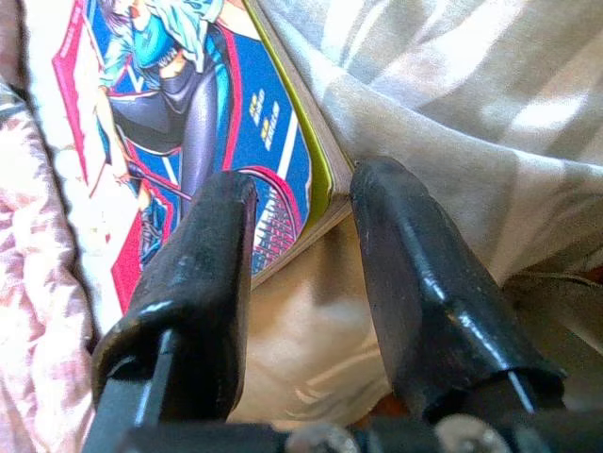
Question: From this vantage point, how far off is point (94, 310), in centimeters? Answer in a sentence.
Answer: The camera sees point (94, 310) at a depth of 26.7 cm.

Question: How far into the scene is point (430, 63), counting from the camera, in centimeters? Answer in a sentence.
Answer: The camera sees point (430, 63) at a depth of 9.8 cm.

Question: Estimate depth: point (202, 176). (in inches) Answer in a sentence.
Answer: The depth of point (202, 176) is 5.5 in.

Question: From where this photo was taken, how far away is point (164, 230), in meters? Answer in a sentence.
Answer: Relative to the camera, point (164, 230) sits at a depth of 0.163 m.

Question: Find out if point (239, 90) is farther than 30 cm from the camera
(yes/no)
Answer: No

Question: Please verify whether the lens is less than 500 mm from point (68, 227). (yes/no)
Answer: Yes

